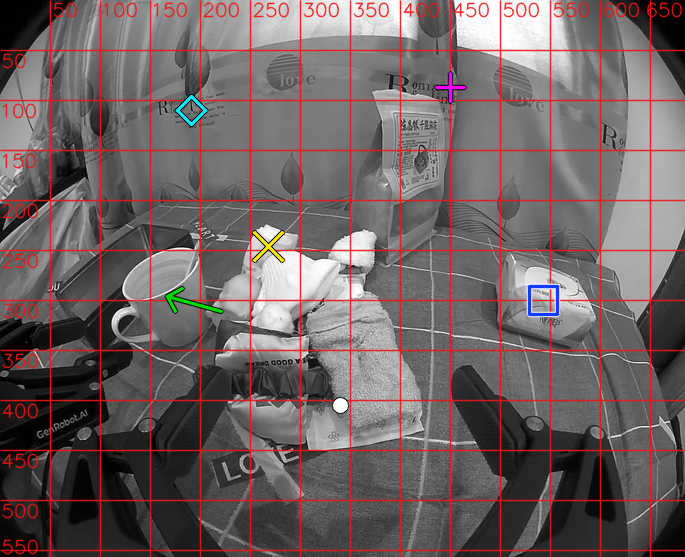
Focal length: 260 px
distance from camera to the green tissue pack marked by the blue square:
23.9 cm
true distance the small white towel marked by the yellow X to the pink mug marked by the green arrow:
13.5 cm
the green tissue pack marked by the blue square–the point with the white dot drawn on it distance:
25.1 cm
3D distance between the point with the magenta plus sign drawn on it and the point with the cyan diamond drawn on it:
54.2 cm
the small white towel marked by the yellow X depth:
30.5 cm
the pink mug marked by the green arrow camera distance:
20.8 cm
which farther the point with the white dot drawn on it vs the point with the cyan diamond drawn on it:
the point with the cyan diamond drawn on it
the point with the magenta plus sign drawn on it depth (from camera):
29.8 cm
